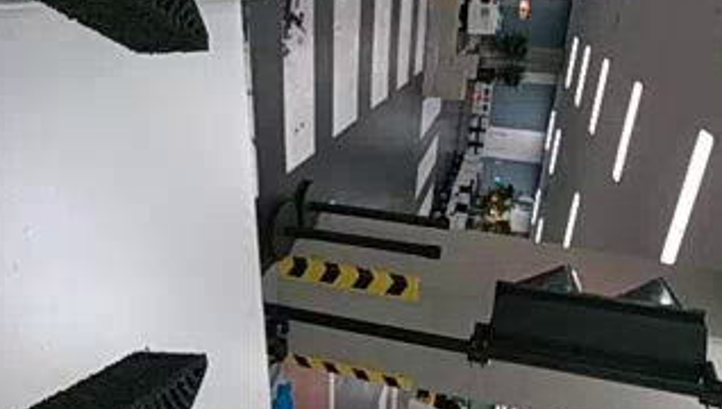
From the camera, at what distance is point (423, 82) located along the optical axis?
655.3 centimetres

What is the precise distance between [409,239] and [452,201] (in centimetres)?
714.9

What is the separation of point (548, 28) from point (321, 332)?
13196mm

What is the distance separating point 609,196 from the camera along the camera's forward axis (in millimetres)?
6348

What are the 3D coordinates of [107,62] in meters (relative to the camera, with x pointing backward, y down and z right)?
(-0.460, -0.129, -0.228)

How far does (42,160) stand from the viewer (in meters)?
0.411

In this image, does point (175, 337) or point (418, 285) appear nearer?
point (175, 337)

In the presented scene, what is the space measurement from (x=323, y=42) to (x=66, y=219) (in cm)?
270.2

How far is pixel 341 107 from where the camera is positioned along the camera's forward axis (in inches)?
137.05

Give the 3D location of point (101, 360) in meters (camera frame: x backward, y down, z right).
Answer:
(-0.505, 0.155, -0.257)

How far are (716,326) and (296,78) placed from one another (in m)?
2.475

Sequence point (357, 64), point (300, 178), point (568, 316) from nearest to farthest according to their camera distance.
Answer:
1. point (568, 316)
2. point (300, 178)
3. point (357, 64)

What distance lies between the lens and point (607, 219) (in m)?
6.348

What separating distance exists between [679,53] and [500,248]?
3.149 metres

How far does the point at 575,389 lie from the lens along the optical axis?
8.339 ft

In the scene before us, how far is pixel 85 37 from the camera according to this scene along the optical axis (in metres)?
0.434

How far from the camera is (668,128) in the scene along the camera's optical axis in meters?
4.544

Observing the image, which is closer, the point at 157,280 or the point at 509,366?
the point at 157,280

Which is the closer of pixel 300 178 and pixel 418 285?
pixel 418 285

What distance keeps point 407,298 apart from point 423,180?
549.0 cm

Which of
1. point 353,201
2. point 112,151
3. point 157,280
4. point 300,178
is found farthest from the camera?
point 353,201

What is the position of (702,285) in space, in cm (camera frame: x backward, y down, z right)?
(-264.3, 45.8, 193.6)

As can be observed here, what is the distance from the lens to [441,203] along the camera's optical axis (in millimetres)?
9951
